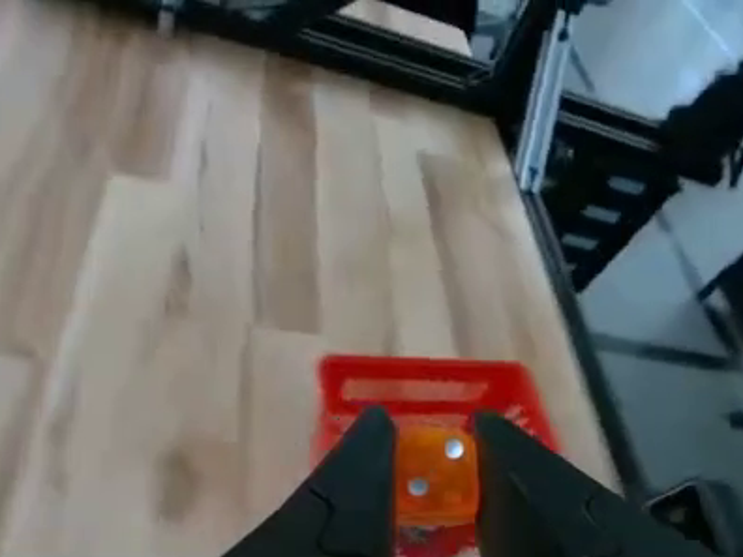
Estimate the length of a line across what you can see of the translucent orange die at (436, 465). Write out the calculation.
Actual size ≈ 1.6 cm
Edges: (436, 428), (436, 526)
Size in pixels = 526 − 428 = 98 px
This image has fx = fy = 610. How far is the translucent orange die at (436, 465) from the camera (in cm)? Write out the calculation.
Distance = focal length × actual size ÷ size in pixels = 610 × 1.6 ÷ 98 = 10.0 cm
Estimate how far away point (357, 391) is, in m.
0.289
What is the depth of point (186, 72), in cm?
47.2
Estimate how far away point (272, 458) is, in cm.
29.8
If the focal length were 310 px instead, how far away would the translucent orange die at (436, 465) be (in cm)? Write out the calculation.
Distance = focal length × actual size ÷ size in pixels = 310 × 1.6 ÷ 98 = 5.1 cm
